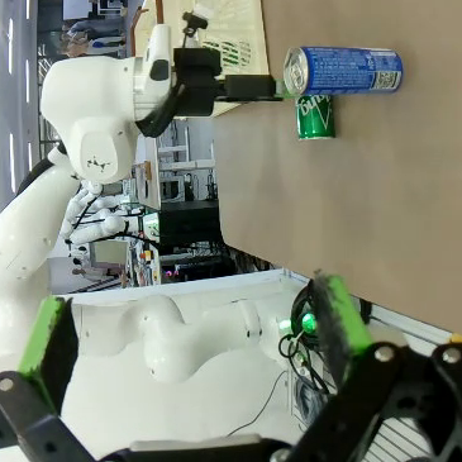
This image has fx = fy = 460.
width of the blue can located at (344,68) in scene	50 mm.
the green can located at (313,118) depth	625 mm.
